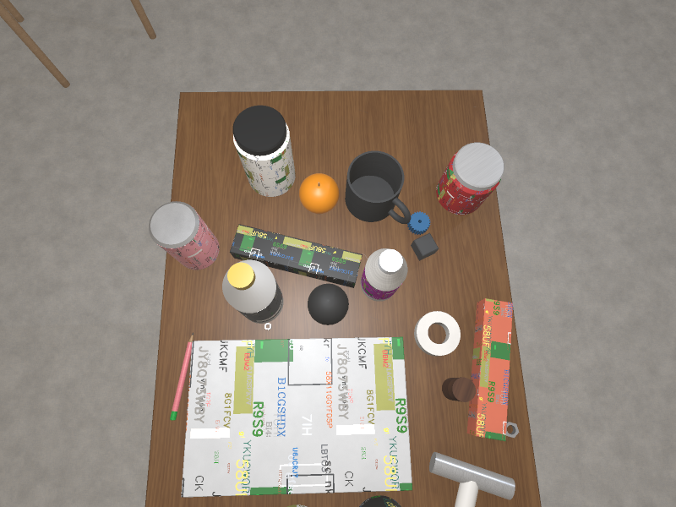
What distance is the cube at pixel (424,247) from the camera at?
[a] 138 inches
[b] 26 inches
[c] 46 inches
[d] 79 inches
b
What distance is the pen at pixel (182,379) from the camera at?
[a] 15 inches
[b] 41 inches
[c] 25 inches
[d] 68 inches
c
What distance is the can at pixel (183,235) from the camera at?
[a] 22 inches
[b] 5 inches
[c] 11 inches
a
What distance is the box at pixel (297,255) from the camera at?
[a] 26 inches
[b] 40 inches
[c] 97 inches
[d] 63 inches
a
